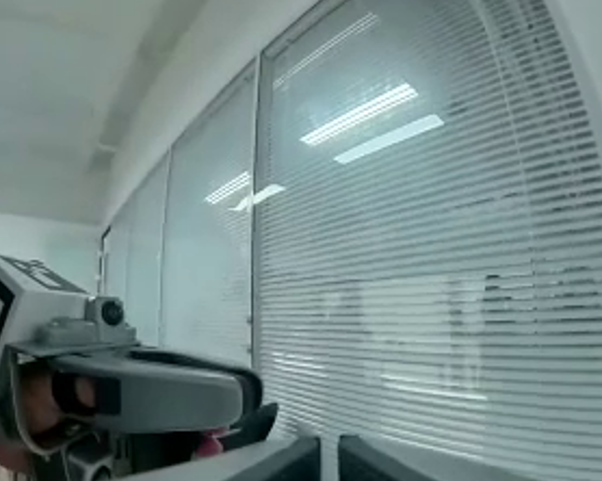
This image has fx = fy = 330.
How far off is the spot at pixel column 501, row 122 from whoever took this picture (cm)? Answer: 61.6 centimeters
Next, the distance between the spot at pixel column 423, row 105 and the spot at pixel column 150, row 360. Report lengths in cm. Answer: 82.5 centimeters
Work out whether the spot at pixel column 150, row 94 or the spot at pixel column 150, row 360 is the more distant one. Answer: the spot at pixel column 150, row 94
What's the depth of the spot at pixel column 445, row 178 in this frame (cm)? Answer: 70.6 centimeters
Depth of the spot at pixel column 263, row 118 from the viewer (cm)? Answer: 135.7 centimeters
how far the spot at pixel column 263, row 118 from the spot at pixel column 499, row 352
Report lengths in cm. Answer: 122.2 centimeters
